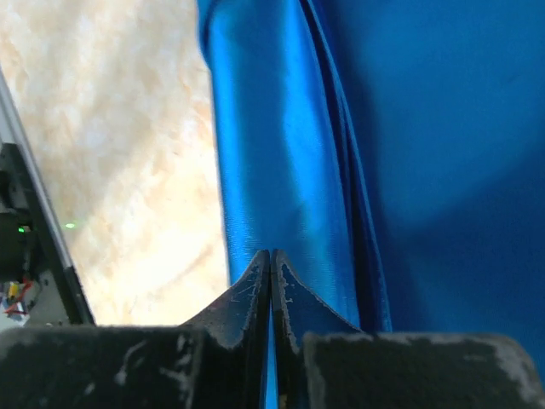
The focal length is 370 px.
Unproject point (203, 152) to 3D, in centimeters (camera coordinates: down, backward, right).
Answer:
(-2.9, -20.7, -3.8)

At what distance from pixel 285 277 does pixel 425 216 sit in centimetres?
5.9

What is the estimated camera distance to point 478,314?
123 mm

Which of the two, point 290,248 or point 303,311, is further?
point 290,248

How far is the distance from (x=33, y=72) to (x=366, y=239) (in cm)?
34.5

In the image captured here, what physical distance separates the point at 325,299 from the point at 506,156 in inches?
3.27

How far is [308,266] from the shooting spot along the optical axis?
0.504ft

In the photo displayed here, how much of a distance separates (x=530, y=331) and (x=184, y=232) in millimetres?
174

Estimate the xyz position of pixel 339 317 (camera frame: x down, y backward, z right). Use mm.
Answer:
(26, -84, 15)

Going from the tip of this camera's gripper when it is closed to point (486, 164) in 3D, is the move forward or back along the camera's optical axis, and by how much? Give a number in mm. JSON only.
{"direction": "back", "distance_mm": 28}

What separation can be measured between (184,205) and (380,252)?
0.406ft

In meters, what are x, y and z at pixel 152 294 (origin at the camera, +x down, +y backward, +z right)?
(0.060, -0.245, -0.080)

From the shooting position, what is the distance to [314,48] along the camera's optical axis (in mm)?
152

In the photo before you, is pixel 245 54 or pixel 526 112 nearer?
pixel 526 112

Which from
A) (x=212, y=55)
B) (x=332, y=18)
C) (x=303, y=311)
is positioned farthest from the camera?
(x=212, y=55)

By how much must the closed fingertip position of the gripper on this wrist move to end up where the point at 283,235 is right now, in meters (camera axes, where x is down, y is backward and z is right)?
(-0.008, -0.011, 0.005)

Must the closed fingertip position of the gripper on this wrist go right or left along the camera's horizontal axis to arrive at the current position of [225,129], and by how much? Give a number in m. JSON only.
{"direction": "left", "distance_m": 0.022}

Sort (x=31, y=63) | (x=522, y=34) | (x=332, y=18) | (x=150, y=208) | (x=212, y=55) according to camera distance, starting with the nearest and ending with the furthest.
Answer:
(x=522, y=34) → (x=332, y=18) → (x=212, y=55) → (x=150, y=208) → (x=31, y=63)

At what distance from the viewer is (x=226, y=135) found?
0.566 feet

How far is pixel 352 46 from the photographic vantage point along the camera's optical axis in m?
0.15

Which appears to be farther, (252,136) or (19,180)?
(19,180)

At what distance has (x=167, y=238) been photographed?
0.760 ft

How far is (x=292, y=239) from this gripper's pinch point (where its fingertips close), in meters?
0.01

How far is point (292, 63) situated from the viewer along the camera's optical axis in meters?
0.16

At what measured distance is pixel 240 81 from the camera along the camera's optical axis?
0.17 m

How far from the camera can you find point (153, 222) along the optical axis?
23.9cm

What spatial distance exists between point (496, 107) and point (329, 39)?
0.07m
